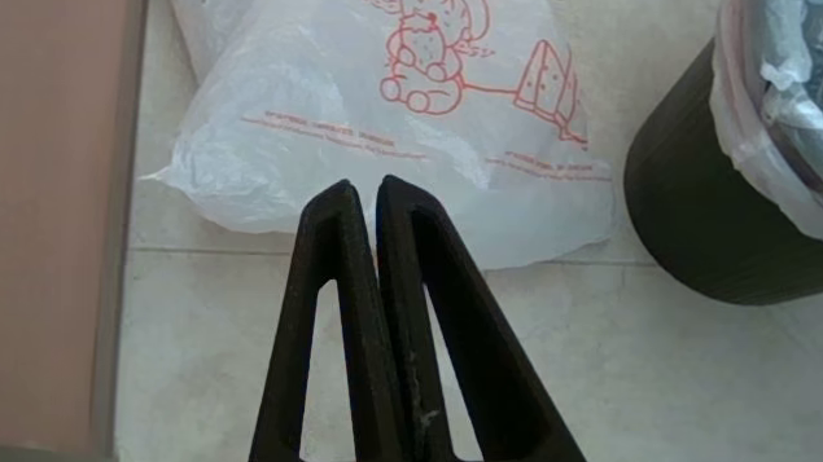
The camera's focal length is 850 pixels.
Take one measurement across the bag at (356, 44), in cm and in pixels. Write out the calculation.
True size: about 31.0 cm
Opposite edges: (186, 44), (566, 46)
Size in the image = sqrt((566 - 186)^2 + (46 - 44)^2) = 380 px
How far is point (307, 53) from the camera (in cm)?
58.5
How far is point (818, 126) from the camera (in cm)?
43.8
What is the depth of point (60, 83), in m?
0.508
